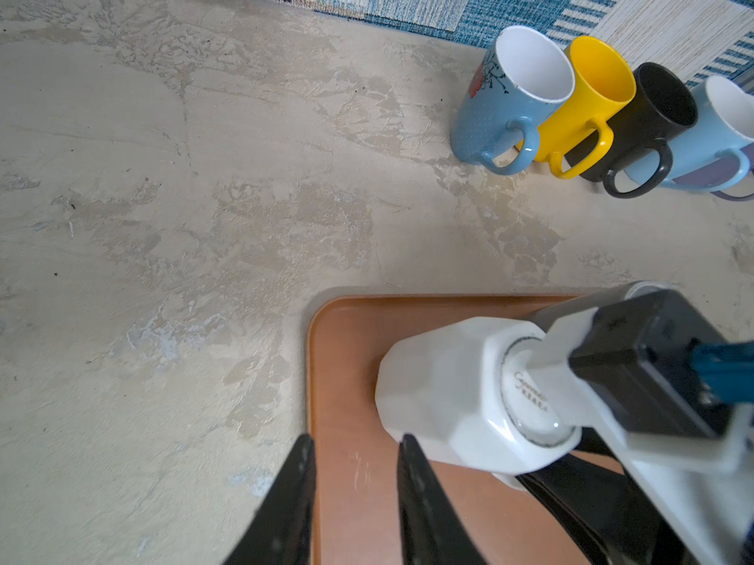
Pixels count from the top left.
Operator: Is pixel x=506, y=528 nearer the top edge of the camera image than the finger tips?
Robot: no
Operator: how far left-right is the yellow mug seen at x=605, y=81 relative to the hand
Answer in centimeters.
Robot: right 27.0 cm
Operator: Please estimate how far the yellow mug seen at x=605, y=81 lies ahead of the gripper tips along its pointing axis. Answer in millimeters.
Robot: 326 mm
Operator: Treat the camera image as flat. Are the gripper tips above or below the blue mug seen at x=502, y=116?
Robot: below
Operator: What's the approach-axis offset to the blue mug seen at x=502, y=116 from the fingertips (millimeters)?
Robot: 255 mm
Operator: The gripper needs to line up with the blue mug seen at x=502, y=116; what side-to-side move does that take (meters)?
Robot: right 0.134 m
